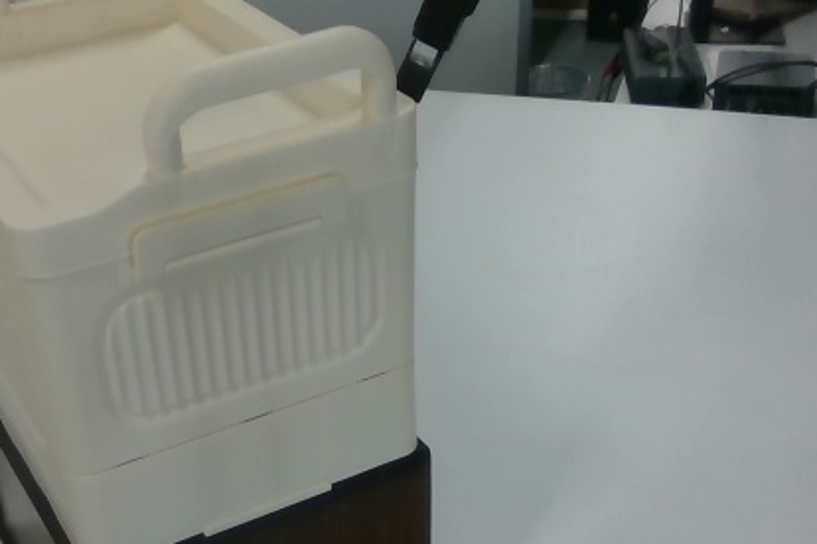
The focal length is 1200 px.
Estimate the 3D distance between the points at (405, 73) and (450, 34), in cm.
4.4
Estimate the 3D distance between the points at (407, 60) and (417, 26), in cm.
3.2
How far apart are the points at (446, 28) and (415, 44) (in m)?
0.038
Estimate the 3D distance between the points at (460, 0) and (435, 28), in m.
0.031
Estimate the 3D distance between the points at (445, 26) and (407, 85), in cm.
4.9
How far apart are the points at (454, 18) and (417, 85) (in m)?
0.057
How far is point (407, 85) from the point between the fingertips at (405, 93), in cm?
1.4
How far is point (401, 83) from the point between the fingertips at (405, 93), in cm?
1.4
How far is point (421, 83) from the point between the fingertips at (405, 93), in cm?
1.5
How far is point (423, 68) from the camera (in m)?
0.803
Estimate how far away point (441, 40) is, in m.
0.792
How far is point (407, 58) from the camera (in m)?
0.810
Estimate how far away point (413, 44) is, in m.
0.806
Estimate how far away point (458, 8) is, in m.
0.757
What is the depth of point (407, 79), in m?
0.807
